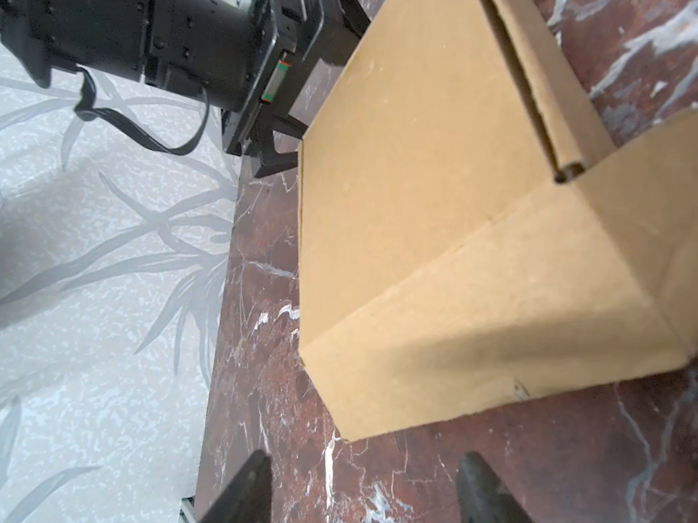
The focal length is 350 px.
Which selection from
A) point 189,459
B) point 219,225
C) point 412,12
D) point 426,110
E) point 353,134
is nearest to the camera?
point 426,110

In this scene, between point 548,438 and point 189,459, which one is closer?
point 548,438

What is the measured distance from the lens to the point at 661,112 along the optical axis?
116 mm

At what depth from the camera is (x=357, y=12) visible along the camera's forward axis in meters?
0.234

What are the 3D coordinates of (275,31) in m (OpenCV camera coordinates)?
(-0.040, -0.118, 0.197)

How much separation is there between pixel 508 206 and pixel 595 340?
1.56 inches

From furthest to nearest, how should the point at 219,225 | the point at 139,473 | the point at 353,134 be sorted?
the point at 219,225
the point at 139,473
the point at 353,134

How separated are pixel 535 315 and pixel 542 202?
31 millimetres

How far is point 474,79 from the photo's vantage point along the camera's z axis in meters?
0.118

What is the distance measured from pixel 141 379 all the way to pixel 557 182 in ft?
2.235

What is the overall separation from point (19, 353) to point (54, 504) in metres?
0.210

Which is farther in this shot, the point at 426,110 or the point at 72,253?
the point at 72,253

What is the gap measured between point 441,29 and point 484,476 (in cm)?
14.4

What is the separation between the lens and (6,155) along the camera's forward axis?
57.9 cm

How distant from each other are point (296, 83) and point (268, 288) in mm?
248

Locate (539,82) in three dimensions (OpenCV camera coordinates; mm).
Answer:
(53, -46, 97)

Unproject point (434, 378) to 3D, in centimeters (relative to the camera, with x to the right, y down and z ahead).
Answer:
(3.3, 4.2, 13.4)

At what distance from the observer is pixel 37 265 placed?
56.7 cm

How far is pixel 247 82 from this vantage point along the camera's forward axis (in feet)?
0.736

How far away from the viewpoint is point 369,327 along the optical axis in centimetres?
14.8

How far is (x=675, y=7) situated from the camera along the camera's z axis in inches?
4.65

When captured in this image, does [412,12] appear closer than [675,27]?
No

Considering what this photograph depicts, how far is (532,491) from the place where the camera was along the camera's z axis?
127 millimetres
